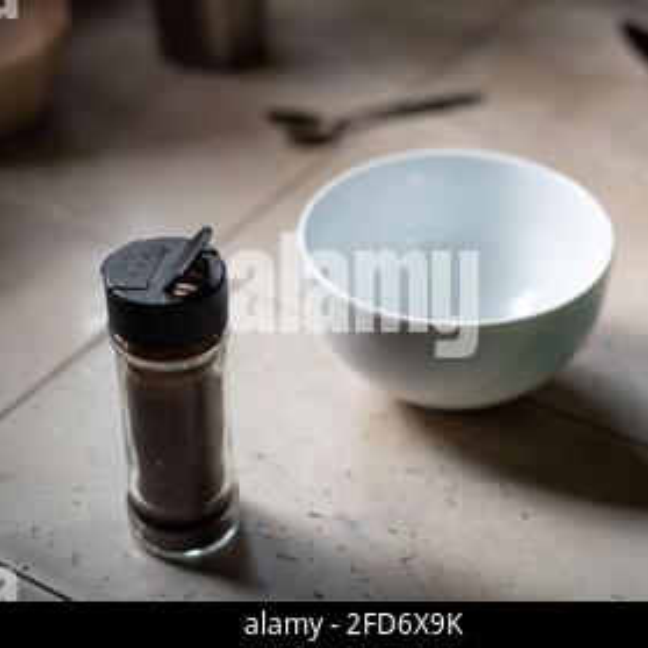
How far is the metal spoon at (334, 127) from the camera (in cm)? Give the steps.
Edge pixels: (266, 119), (481, 101)
Physical size across the view: about 18.8 cm
Apparent size = sqrt((481 - 266)^2 + (119 - 101)^2) = 216 px
Focal length: about 1320 px
Distance from the camera = focal length * physical size / apparent size = 1320 * 18.8 / 216 = 114.9 cm
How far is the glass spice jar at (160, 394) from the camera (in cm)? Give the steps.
Edge pixels: (160, 235), (198, 559)
Physical size across the view: about 17.2 cm
Apparent size = sqrt((198 - 160)^2 + (559 - 235)^2) = 326 px
Distance from the camera = focal length * physical size / apparent size = 1320 * 17.2 / 326 = 69.6 cm
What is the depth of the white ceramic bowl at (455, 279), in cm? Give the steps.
Edge pixels: (300, 253), (614, 253)
Physical size across the view: about 20.8 cm
Apparent size = 614 - 300 = 314 px
Distance from the camera = focal length * physical size / apparent size = 1320 * 20.8 / 314 = 87.4 cm
